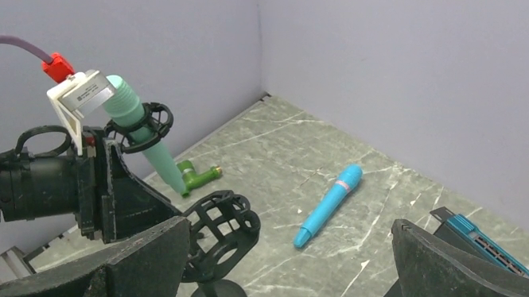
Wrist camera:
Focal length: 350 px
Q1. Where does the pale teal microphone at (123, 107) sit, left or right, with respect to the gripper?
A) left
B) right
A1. A)

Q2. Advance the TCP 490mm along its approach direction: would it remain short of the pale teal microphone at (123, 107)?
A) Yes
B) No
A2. B)

